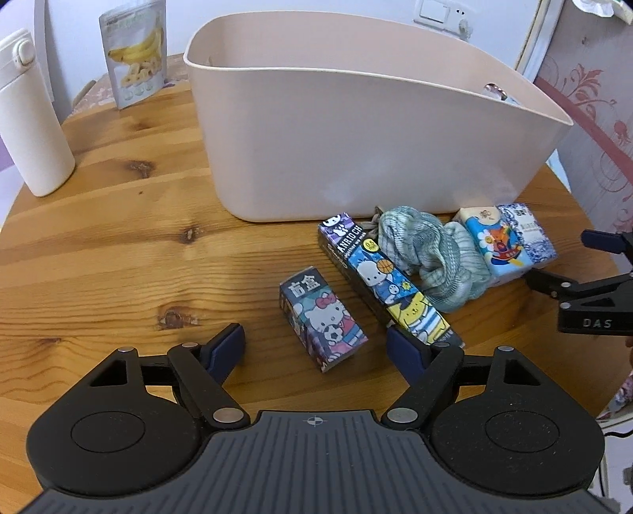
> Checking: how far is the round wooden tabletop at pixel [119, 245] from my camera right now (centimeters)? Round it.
19cm
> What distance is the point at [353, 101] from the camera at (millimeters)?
121mm
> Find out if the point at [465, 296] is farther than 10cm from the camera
Yes
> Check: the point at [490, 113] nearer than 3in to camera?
No
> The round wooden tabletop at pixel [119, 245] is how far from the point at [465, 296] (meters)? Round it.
0.25m
